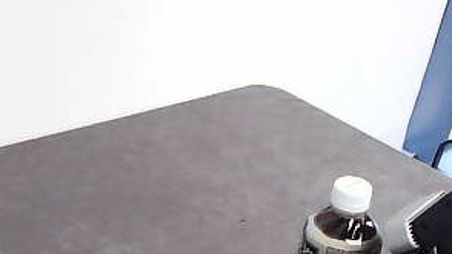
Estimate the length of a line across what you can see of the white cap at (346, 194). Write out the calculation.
Actual size ≈ 3.1 cm
Edges: (331, 194), (371, 194)
Apparent size = 371 - 331 = 40 px
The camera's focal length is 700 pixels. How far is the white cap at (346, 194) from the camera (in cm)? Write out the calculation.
Depth = focal length × actual size / apparent size = 700 × 3.1 / 40 = 54.2 cm
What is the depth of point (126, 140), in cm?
99.1
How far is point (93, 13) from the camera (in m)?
0.908
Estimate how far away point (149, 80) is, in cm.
105.1
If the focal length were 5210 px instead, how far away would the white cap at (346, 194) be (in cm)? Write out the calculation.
Depth = focal length × actual size / apparent size = 5210 × 3.1 / 40 = 403.8 cm
